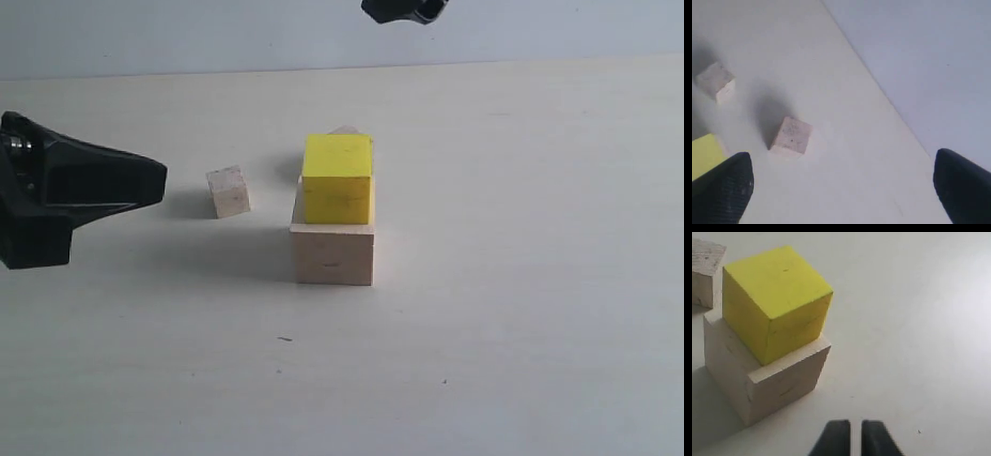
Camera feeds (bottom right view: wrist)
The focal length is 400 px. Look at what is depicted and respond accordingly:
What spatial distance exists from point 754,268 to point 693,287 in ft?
0.497

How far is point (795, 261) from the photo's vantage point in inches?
12.56

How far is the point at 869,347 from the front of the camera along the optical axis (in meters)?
0.470

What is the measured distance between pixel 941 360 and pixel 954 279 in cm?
16.2

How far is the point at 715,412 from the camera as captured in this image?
37.7 cm

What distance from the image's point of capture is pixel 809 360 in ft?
1.148

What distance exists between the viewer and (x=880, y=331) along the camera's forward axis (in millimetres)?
490

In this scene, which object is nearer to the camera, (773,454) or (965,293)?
(773,454)

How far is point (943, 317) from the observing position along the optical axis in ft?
1.751

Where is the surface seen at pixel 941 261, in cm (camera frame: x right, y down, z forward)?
(15.3, -12.6, 60.8)

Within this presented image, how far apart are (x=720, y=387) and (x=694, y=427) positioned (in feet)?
0.143

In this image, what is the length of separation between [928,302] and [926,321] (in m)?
0.036

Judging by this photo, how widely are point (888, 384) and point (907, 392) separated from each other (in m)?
0.023

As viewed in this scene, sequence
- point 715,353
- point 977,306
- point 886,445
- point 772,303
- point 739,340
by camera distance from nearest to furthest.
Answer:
point 886,445 → point 772,303 → point 739,340 → point 715,353 → point 977,306

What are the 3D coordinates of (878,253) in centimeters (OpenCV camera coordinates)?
(5.3, -13.2, 58.1)

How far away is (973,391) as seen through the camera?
46.9 centimetres

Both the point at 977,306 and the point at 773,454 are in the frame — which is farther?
the point at 977,306

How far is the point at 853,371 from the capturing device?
0.443 m

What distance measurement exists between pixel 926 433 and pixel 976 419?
0.068 metres

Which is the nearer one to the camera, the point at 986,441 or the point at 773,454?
the point at 773,454

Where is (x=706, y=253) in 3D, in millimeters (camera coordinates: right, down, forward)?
(-141, -95, 428)

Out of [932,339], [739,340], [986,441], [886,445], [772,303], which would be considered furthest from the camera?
[932,339]

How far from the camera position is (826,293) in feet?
1.003
